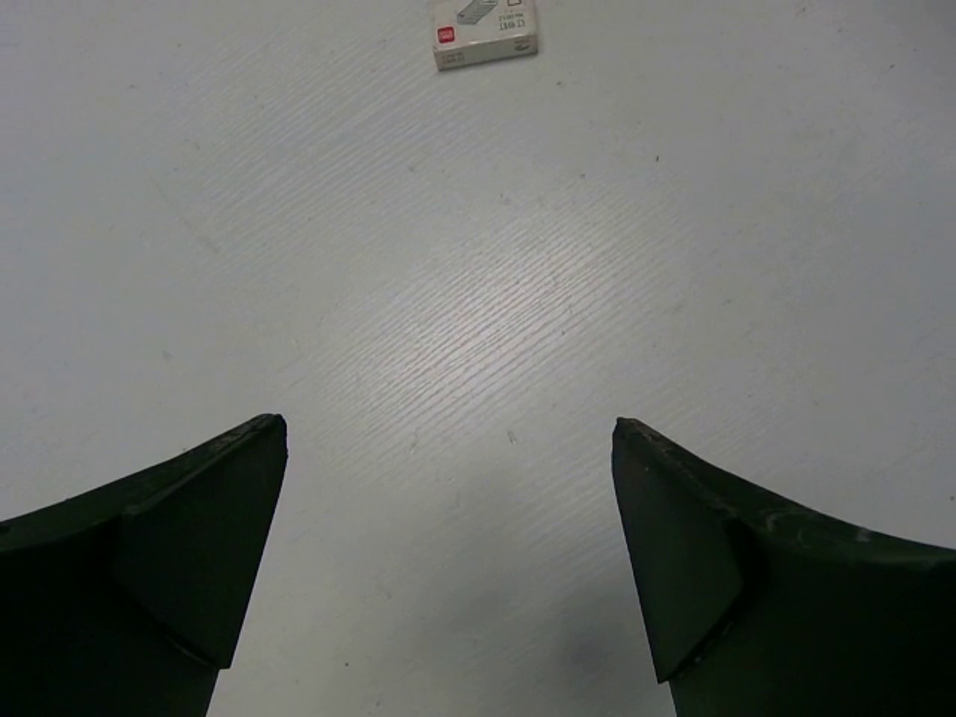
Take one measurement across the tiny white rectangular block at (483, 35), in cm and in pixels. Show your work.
Actual span ≈ 5.4 cm
Edge pixels: (433, 35), (537, 35)
Span in pixels = 537 − 433 = 104 px
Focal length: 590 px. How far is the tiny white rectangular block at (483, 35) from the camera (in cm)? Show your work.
Depth = focal length × actual span / span in pixels = 590 × 5.4 / 104 = 30.6 cm
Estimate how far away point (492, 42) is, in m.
0.304
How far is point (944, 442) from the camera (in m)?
0.266
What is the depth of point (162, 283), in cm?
32.3
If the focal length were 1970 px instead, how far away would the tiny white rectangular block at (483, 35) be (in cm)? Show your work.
Depth = focal length × actual span / span in pixels = 1970 × 5.4 / 104 = 102.3 cm
